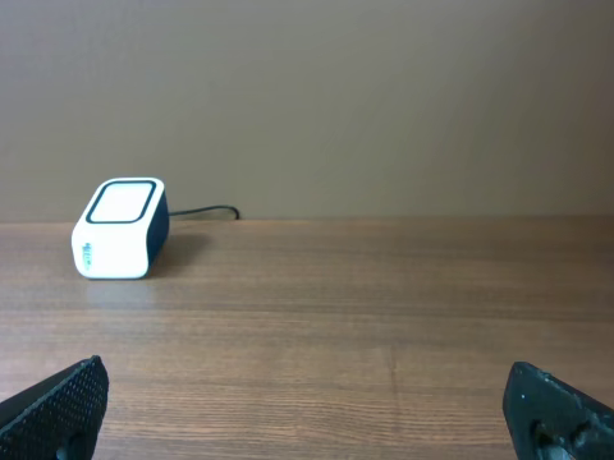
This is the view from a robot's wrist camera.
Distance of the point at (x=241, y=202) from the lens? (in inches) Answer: 24.8 in
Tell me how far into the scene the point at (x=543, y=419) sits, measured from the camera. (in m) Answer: 0.080 m
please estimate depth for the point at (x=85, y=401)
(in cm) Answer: 8.6 cm
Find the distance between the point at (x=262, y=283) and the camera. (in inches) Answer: 18.8 in
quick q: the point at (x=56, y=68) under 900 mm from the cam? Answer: yep
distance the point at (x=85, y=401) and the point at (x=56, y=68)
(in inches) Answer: 23.7 in
